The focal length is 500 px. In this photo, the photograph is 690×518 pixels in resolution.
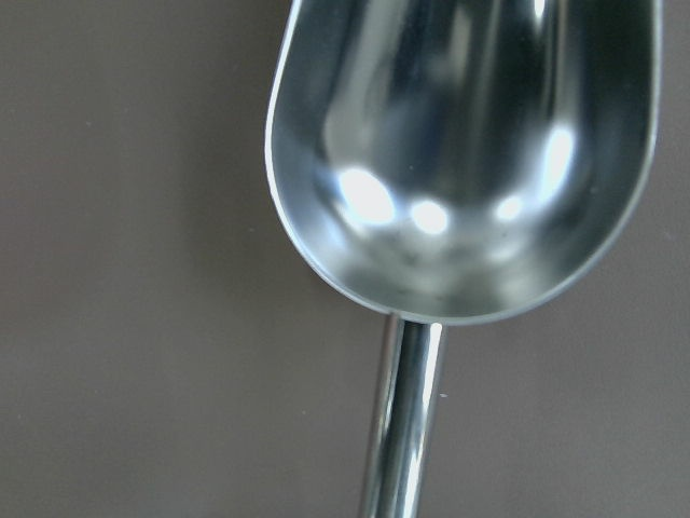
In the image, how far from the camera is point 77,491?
0.27m

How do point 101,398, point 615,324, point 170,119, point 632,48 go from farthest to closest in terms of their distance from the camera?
point 101,398, point 170,119, point 615,324, point 632,48

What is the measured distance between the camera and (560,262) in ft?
0.47

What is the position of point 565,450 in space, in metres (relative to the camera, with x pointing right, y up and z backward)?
(0.081, -0.072, -0.185)

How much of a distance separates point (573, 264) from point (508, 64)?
0.06 meters

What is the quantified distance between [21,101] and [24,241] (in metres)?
0.06

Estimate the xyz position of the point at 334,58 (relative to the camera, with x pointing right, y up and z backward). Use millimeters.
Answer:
(-3, 59, -148)

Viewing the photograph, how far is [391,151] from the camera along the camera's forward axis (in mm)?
152

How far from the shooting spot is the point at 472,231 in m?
0.15

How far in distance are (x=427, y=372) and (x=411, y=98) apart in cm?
8.4

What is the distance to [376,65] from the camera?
5.85 inches

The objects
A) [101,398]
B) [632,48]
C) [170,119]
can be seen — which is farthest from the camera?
[101,398]

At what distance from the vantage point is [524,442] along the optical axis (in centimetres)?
18.8

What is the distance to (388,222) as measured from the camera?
0.497 ft

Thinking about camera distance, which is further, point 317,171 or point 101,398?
point 101,398

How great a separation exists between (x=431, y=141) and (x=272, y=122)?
4.8 centimetres

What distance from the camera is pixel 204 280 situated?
0.21 meters

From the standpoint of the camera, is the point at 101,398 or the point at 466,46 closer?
the point at 466,46

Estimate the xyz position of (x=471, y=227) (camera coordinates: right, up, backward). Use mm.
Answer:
(38, 9, -149)

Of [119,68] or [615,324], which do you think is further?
[119,68]

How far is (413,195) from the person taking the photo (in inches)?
5.99

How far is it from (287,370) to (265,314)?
0.03 meters

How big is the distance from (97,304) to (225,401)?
2.91 inches
